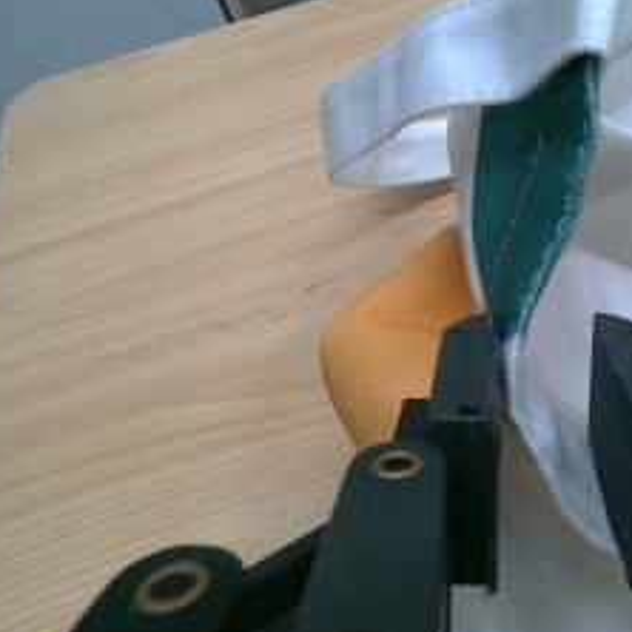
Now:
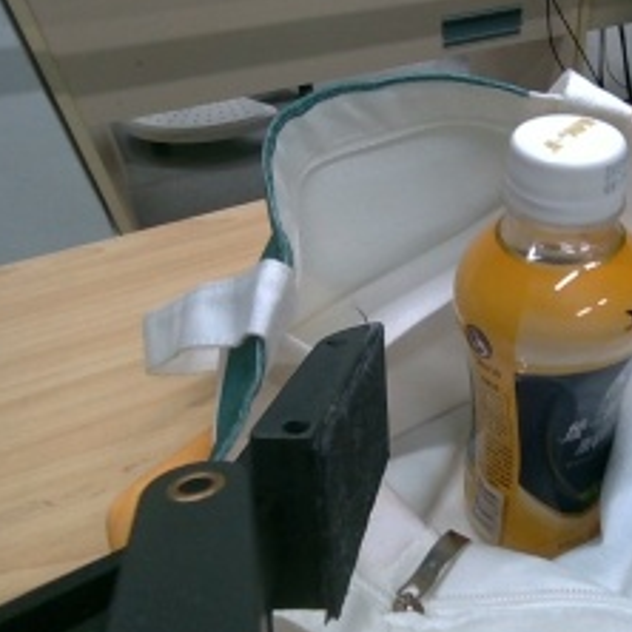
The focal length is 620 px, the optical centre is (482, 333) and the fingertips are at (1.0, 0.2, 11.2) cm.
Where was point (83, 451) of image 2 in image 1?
[257, 265]
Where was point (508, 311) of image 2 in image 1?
out of view
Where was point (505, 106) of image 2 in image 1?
out of view
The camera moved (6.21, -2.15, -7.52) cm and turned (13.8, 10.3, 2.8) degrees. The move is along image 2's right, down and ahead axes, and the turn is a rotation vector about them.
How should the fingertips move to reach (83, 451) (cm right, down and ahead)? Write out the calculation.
Same point in image 1: (257, 265)
Lens distortion: small, but the parallax is too slight for a reliable depth
Estimated depth ≈ 28.8 cm
Right of the camera ≈ -18.7 cm
Down from the camera ≈ 5.5 cm
Offset = (right, down, depth) - fingertips = (-18.7, 5.5, 28.8) - (1.0, 0.2, 11.2) = (-19.7, 5.3, 17.6) cm
If I closed now, would that point be between the fingertips? no
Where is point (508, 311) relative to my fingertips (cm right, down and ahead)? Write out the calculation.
Same point in image 1: out of view, so can't triangulate
Estimated depth ≈ 16.6 cm
Right of the camera = (x - centre x) * depth / focal length = (508 - 482) * 16.6 / 620 = 0.7 cm
Down from the camera = (y - centre y) * depth / focal length = (311 - 333) * 16.6 / 620 = -0.6 cm
Offset = (right, down, depth) - fingertips = (0.7, -0.6, 16.6) - (1.0, 0.2, 11.2) = (-0.3, -0.8, 5.4) cm
If I closed now, would that point be between the fingertips? no
